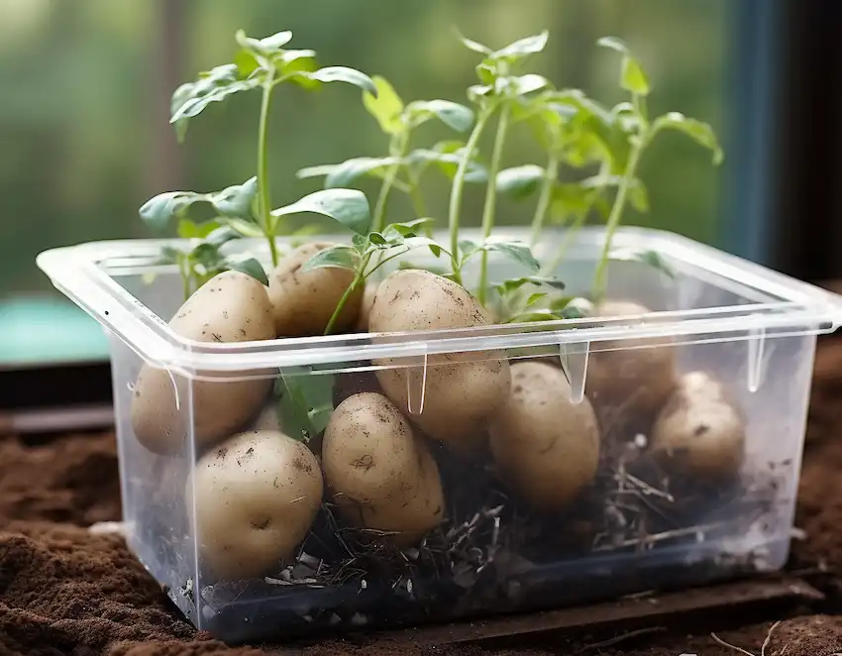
the green leaf located at (x=350, y=170) depth estimate (mm)	888
the potato located at (x=210, y=398) z-depth (mm)	787
nearer to lens (the plant stem located at (x=492, y=196) / pixel (x=485, y=379))	pixel (x=485, y=379)
farther from camera (pixel (x=809, y=323) vs pixel (x=202, y=51))	pixel (x=202, y=51)
